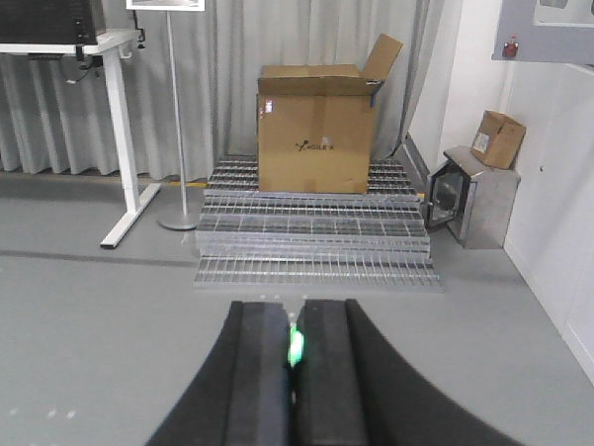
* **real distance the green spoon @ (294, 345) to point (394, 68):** 2.51 meters
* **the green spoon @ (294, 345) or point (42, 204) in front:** the green spoon @ (294, 345)
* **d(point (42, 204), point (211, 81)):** 1.05 meters
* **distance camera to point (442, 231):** 2.34 meters
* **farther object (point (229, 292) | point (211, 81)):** point (211, 81)
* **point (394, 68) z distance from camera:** 2.43 meters
